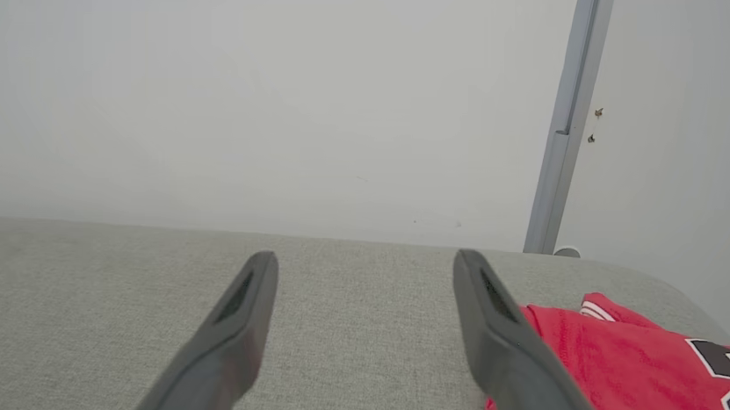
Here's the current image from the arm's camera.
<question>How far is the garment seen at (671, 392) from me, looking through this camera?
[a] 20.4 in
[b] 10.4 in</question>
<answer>[b] 10.4 in</answer>
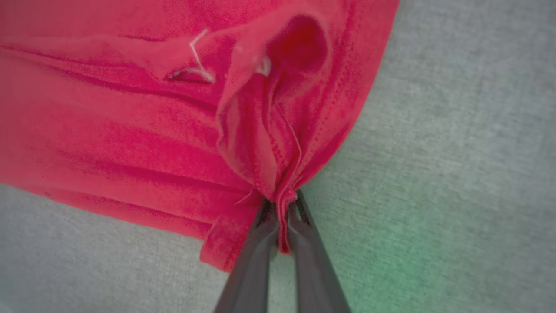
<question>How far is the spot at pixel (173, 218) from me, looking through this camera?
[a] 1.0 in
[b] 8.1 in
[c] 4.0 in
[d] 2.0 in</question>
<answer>[c] 4.0 in</answer>
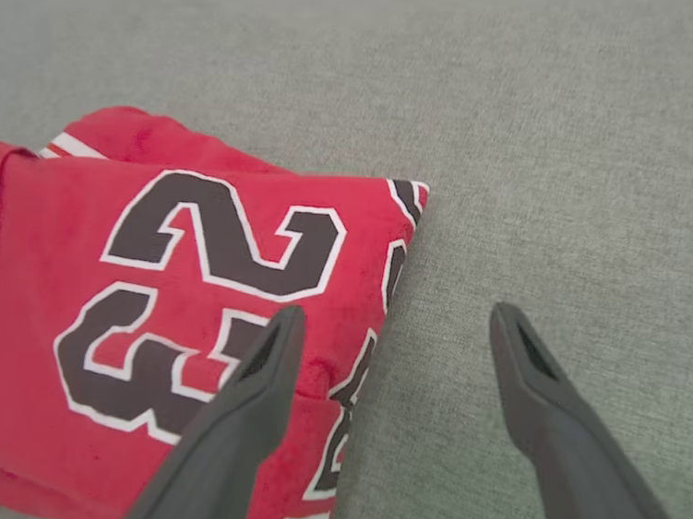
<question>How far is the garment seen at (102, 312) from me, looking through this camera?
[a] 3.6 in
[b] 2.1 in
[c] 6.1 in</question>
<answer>[c] 6.1 in</answer>
